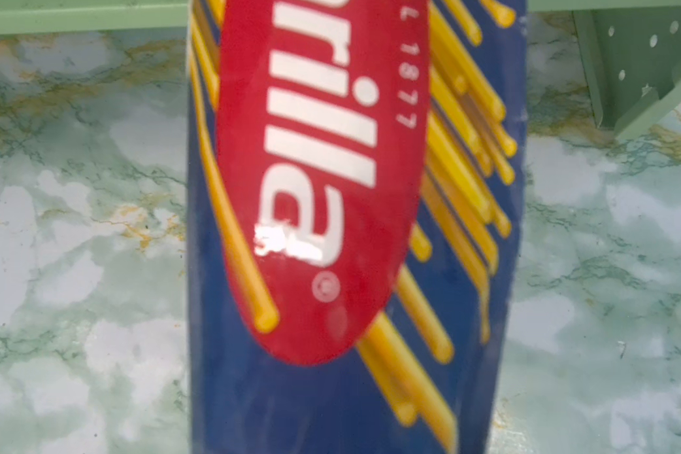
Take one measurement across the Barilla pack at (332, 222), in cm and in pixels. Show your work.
Actual size ≈ 4.8 cm
Edge pixels: (190, 222), (518, 223)
Size in the image = √((518 − 190)² + (223 − 222)²) = 328 px
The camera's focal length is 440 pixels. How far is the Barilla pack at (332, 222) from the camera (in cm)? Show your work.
Depth = focal length × actual size ÷ size in the image = 440 × 4.8 ÷ 328 = 6.4 cm
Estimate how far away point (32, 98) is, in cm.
29.2
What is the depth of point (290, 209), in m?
0.060
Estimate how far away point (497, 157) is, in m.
0.065
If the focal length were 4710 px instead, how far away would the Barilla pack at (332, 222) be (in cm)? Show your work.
Depth = focal length × actual size ÷ size in the image = 4710 × 4.8 ÷ 328 = 68.9 cm
